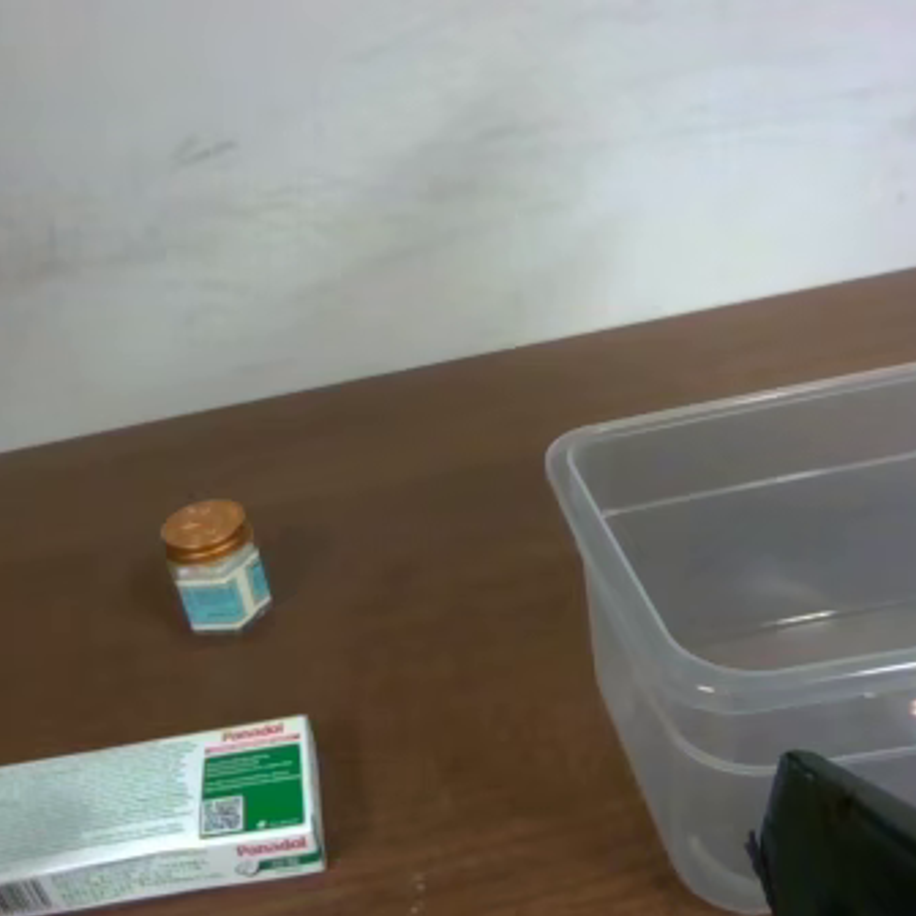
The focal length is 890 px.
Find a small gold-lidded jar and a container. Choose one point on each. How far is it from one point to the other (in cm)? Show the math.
Small gold-lidded jar: at (211, 541), depth ~ 38.9 cm
Container: at (895, 546), depth ~ 32.4 cm
Offset across the image ~ 26.1 cm
Depth offset = 38.9 - 32.4 = 6.5 cm
Total distance = sqrt(offset across the image**2 + depth offset**2) = sqrt(26.1**2 + 6.5**2) = 26.9 cm
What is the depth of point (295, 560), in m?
0.45
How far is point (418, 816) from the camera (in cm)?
30.3
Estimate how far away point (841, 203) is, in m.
0.59
